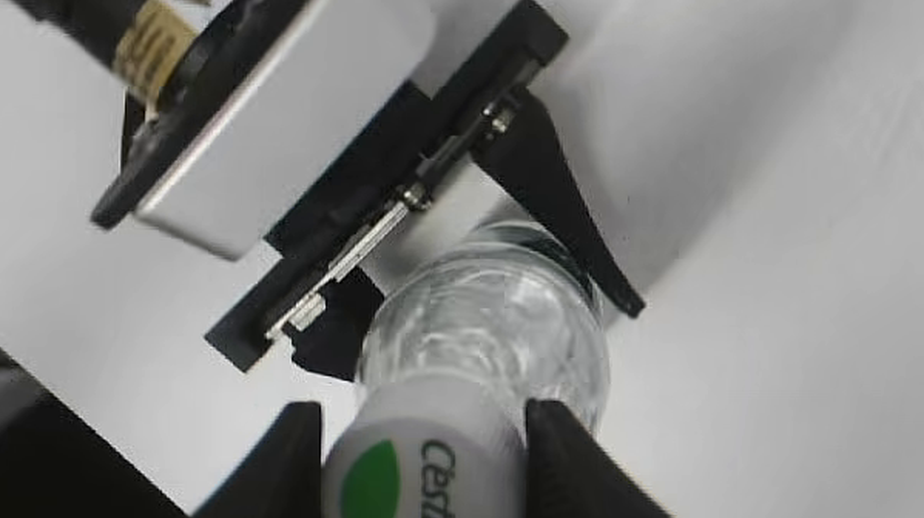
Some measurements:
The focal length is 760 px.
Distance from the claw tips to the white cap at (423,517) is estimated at 1.7 centimeters.
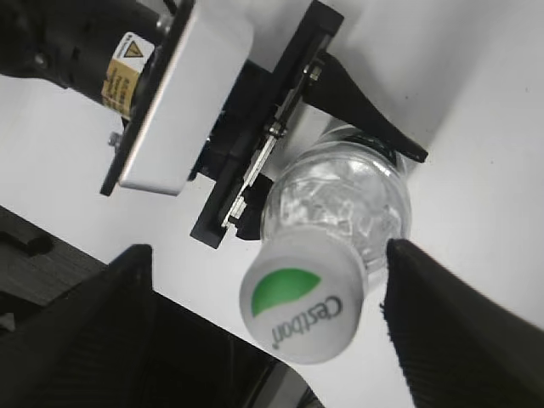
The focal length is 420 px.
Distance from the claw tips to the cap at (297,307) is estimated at 2.3 centimeters.
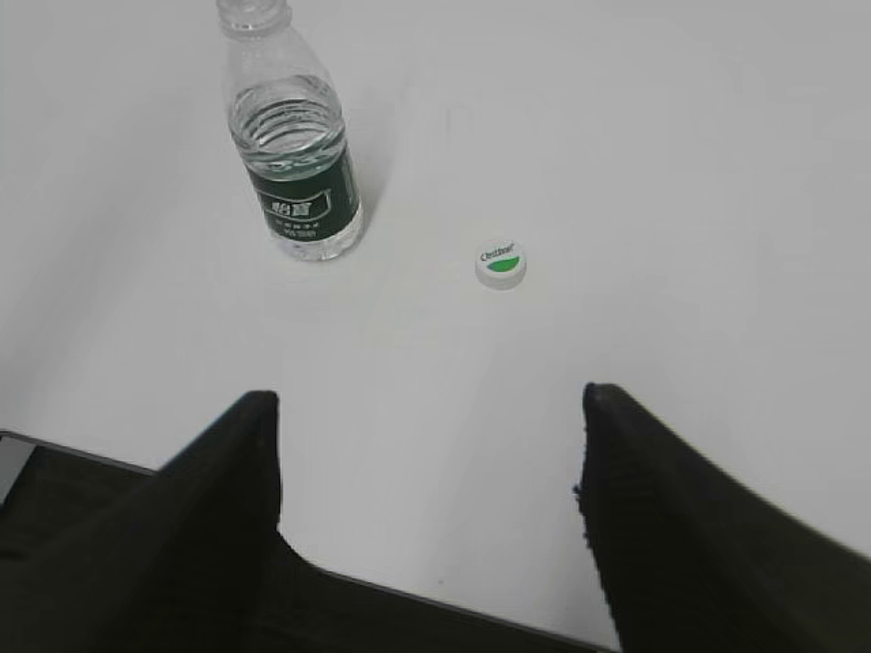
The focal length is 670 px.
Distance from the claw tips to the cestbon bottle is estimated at 25.3 centimeters.
